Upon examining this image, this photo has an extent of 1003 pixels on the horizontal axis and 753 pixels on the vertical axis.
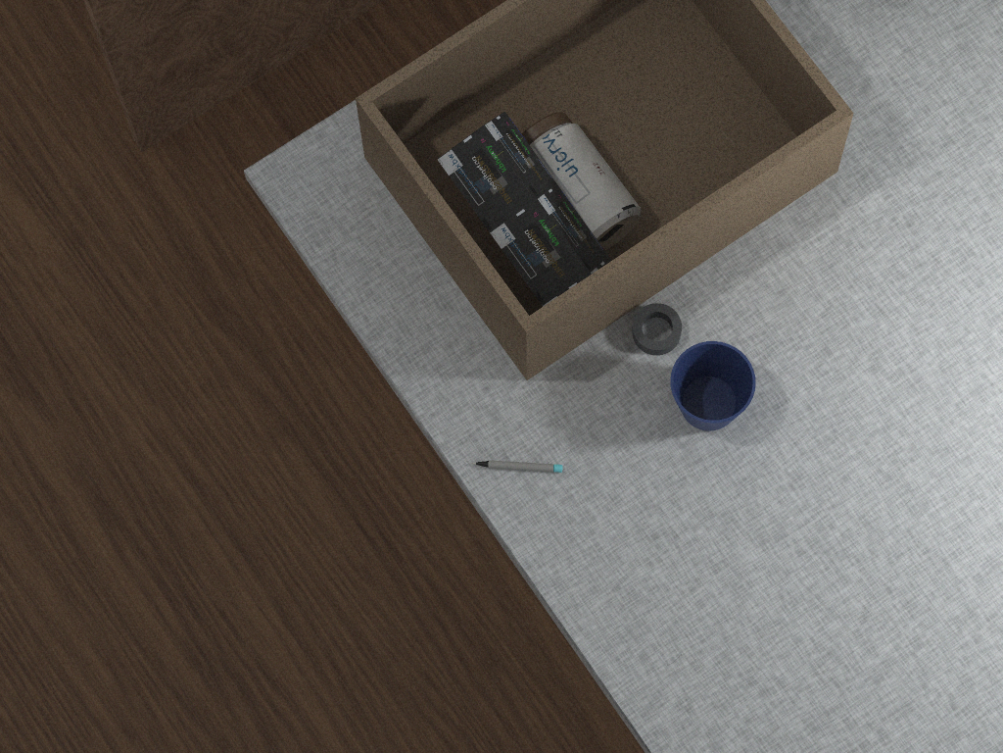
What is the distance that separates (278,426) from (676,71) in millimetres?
875

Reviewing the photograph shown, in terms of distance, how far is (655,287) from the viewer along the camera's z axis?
314.1 centimetres

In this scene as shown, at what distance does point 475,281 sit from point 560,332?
0.329 feet

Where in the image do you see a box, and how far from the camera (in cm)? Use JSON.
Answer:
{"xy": [524, 209], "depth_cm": 304.5}

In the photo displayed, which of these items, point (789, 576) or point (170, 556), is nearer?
point (789, 576)

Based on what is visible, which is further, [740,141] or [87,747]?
[87,747]

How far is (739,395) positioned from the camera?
311.1 cm

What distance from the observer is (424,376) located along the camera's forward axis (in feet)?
10.306

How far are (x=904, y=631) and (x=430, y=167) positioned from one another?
694 mm

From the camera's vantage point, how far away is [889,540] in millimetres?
3086

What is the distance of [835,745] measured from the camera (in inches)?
119.22

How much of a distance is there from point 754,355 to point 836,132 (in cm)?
25.0

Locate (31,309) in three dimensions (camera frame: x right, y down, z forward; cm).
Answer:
(-60.5, -8.6, 390.6)

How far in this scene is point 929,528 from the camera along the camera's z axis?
3089 mm

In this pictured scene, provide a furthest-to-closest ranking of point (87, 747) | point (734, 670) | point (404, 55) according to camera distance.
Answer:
point (404, 55) > point (87, 747) > point (734, 670)

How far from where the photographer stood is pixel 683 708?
3.040m

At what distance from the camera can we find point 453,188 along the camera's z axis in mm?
3196

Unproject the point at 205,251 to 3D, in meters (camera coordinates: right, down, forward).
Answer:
(-0.384, -0.162, 3.926)
